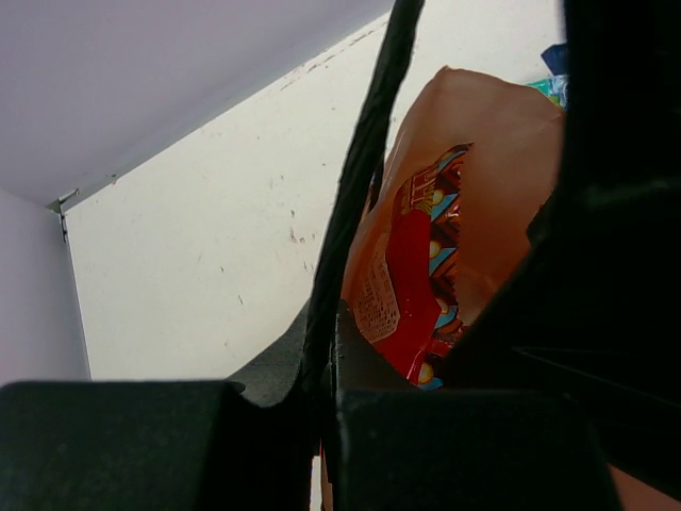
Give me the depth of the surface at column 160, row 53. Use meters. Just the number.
0.517
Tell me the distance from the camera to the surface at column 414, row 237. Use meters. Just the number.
0.203
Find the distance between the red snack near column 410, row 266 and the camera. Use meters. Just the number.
0.201
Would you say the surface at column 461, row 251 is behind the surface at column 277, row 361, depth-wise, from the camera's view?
Yep
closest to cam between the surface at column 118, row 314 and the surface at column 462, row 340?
surface at column 462, row 340
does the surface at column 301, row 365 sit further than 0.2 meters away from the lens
Nope
